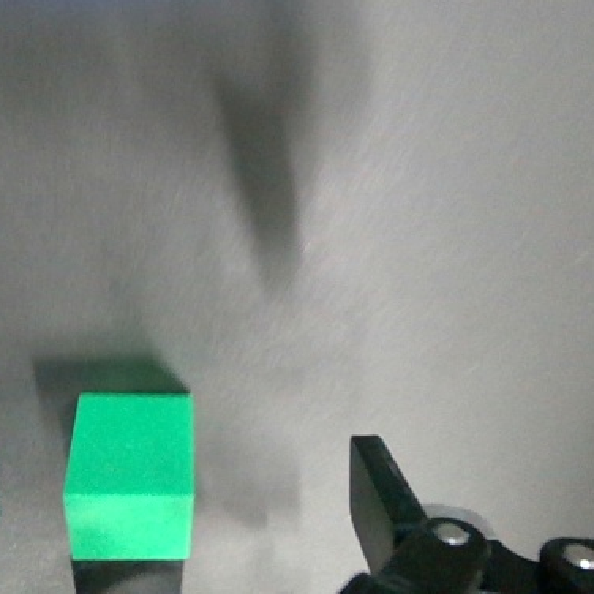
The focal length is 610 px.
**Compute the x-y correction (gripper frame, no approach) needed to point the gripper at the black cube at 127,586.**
left 1.6 cm, down 4.1 cm

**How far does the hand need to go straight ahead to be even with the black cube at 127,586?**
1.4 cm

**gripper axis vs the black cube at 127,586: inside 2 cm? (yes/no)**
no

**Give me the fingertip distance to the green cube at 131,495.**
1.7 cm

